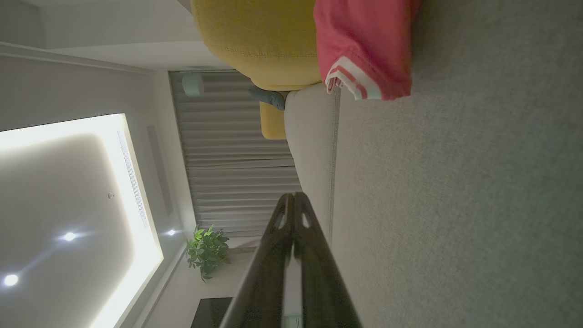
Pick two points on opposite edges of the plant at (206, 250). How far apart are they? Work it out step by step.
Real size: about 70.4 cm
Edges: (189, 264), (224, 236)
Size in pixels = sqrt((224 - 189)^2 + (264 - 236)^2) = 45 px
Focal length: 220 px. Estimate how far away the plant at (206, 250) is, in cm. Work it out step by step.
Depth = focal length * real size / size in pixels = 220 * 70.4 / 45 = 344.2 cm
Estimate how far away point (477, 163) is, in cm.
12.5
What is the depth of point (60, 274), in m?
1.99
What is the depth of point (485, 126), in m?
0.12
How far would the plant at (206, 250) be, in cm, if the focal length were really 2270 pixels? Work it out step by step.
Depth = focal length * real size / size in pixels = 2270 * 70.4 / 45 = 3551.3 cm
